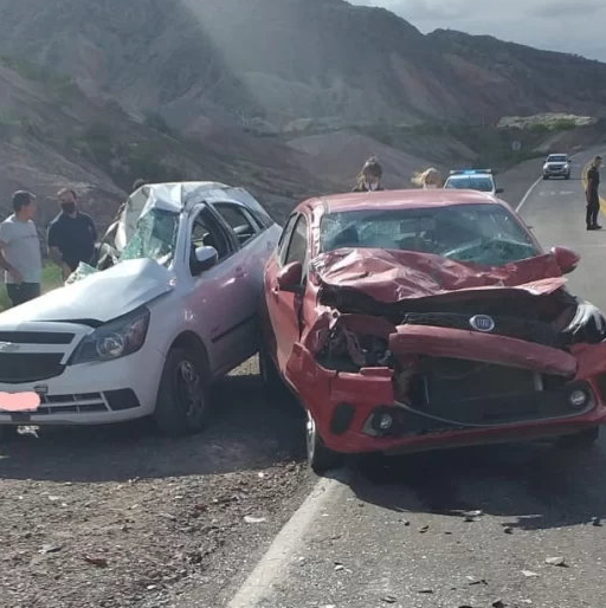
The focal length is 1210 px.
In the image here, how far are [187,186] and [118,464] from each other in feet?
10.6

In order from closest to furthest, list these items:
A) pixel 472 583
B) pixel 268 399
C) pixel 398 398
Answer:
pixel 472 583 → pixel 398 398 → pixel 268 399

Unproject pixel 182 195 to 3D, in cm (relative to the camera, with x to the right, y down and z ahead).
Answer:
(-98, -88, 993)

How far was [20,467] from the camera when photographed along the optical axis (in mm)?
7932

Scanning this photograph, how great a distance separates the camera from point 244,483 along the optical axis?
7.21 m

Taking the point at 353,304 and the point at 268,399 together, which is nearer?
the point at 353,304

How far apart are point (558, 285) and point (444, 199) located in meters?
1.94

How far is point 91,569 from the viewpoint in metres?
5.60

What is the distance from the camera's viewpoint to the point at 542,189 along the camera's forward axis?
176ft

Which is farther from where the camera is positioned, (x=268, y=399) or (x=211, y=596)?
(x=268, y=399)

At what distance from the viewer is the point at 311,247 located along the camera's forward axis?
833cm

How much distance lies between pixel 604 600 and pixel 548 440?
2.80m

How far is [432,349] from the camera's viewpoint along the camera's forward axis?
649 cm

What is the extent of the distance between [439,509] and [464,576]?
3.67ft

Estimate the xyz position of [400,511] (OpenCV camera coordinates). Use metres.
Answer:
(0.51, 1.09, 6.35)

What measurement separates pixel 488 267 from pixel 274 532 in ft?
8.17

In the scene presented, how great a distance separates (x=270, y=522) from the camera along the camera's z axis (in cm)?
635

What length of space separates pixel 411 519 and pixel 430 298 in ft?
4.47

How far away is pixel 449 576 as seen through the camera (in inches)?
207

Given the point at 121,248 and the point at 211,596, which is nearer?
the point at 211,596

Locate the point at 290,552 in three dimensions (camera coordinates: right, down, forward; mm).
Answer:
(-59, 1176, 5695)

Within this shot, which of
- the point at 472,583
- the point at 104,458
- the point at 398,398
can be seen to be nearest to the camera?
the point at 472,583

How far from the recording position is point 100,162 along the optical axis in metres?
38.5
